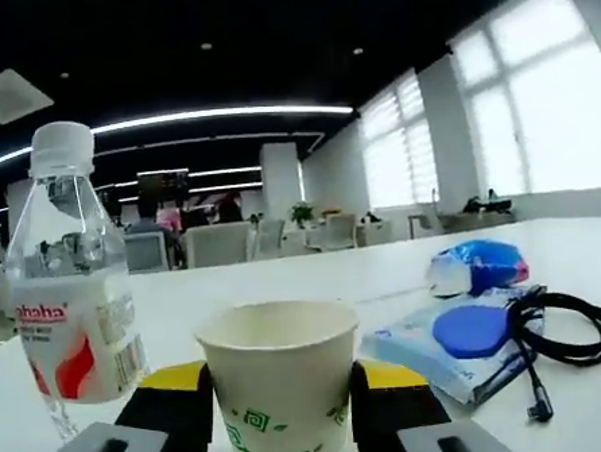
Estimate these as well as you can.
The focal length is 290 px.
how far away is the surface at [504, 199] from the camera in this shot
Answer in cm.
I'd say 197.6 centimetres.
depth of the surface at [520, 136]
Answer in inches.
About 74.2 inches.
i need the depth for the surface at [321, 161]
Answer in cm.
609.0 centimetres or so.
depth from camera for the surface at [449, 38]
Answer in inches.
It's roughly 97.4 inches from the lens.
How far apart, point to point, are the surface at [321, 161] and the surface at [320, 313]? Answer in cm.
Close to 615.1 centimetres.
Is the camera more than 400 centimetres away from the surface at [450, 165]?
no
